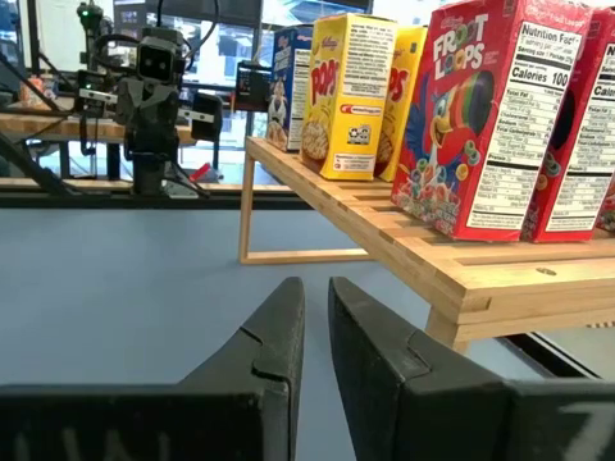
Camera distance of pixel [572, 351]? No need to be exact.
Its depth is about 46 centimeters.
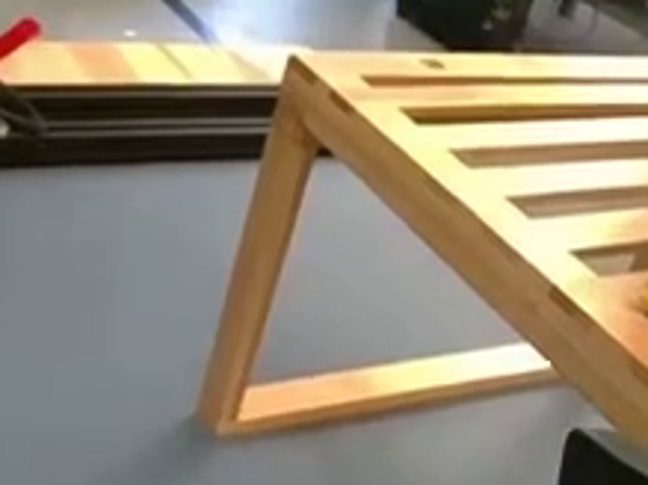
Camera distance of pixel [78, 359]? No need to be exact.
Its depth is about 42 centimeters.
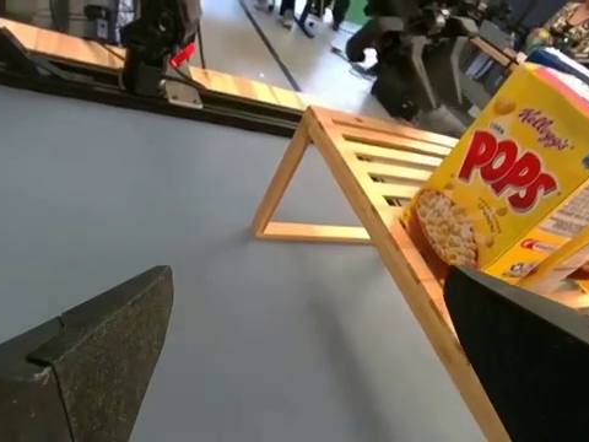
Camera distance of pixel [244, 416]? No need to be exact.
Its depth is about 31 centimeters.
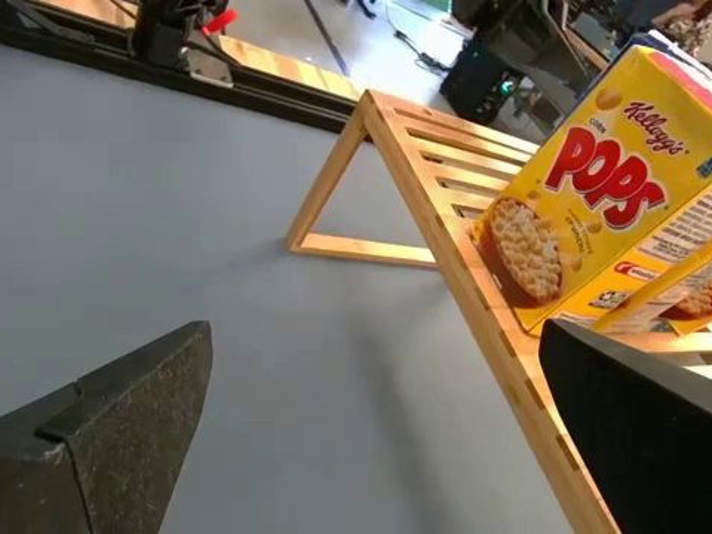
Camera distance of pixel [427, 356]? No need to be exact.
Its depth is about 45 centimeters.
